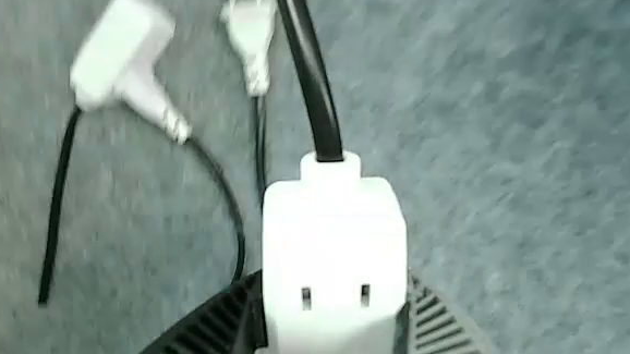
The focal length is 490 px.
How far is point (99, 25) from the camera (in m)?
0.217
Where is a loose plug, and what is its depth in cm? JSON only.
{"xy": [247, 34], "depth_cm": 22.1}
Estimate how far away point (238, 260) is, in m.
0.259
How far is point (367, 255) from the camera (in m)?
0.108
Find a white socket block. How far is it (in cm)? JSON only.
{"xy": [332, 242], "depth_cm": 10.6}
